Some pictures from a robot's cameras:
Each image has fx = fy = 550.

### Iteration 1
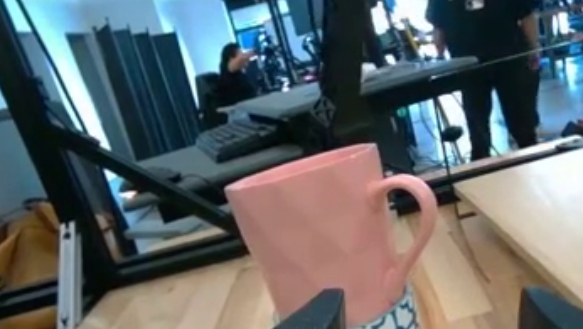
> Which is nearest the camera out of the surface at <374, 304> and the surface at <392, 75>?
surface at <374, 304>

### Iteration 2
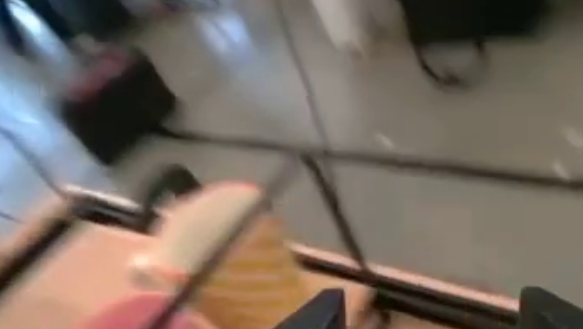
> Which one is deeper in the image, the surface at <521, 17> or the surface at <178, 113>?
surface at <178, 113>
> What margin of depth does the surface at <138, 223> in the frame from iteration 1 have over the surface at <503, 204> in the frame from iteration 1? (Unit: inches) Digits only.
19.1
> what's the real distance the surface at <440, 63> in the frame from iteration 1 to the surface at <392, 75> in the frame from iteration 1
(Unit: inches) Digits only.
4.8

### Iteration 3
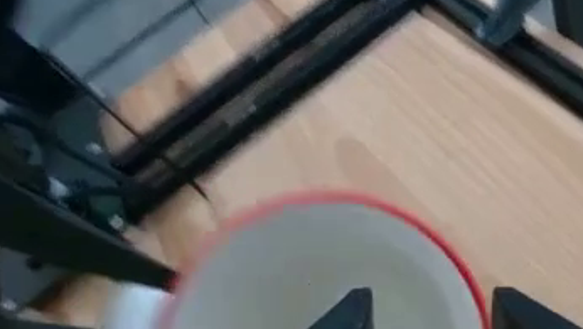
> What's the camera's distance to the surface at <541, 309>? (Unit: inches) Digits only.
3.4
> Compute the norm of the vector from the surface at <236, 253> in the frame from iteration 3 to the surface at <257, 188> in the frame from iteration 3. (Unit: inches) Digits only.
8.8

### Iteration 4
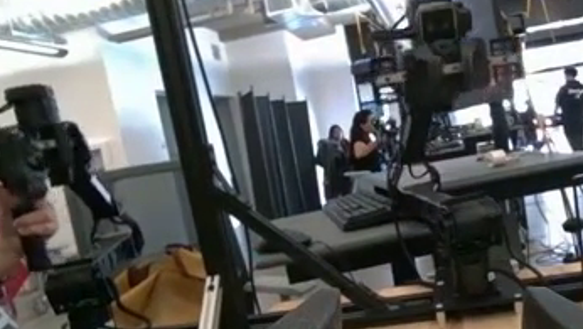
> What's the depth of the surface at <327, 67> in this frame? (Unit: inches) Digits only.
208.3
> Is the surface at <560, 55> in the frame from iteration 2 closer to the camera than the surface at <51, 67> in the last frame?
Yes
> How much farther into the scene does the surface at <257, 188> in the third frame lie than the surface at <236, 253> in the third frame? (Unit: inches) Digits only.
8.8
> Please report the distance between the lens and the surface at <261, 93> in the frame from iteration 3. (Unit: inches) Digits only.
18.3
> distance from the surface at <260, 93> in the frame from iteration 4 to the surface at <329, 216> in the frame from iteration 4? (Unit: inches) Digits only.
160.6
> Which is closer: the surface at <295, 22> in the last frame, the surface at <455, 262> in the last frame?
surface at <455, 262> in the last frame
